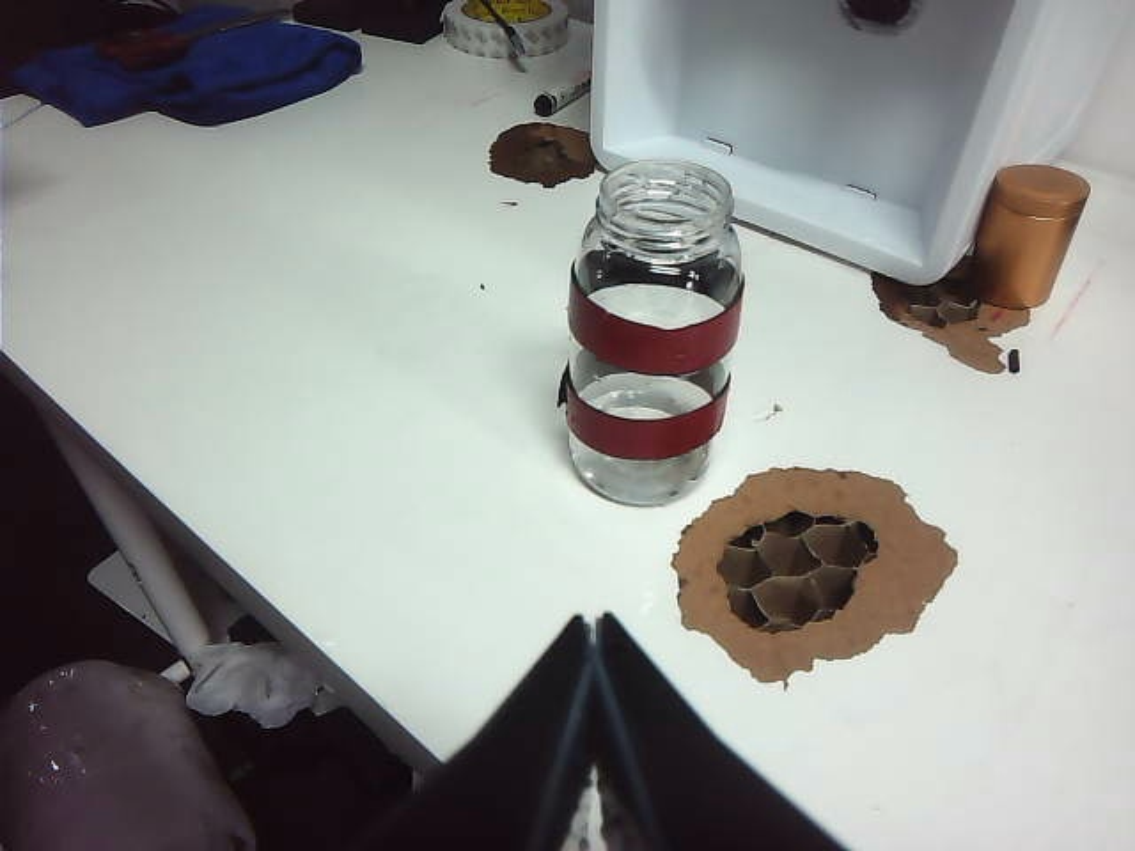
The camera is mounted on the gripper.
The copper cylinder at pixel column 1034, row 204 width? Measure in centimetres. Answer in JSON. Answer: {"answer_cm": 4.5}
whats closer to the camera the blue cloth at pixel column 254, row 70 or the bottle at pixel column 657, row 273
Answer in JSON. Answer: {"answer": "bottle"}
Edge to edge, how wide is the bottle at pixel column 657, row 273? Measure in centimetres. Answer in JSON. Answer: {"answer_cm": 6.0}
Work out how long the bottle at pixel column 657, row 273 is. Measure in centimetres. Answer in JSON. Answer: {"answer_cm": 13.6}
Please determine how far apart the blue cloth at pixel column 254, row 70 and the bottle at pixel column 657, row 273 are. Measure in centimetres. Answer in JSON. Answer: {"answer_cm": 50.8}
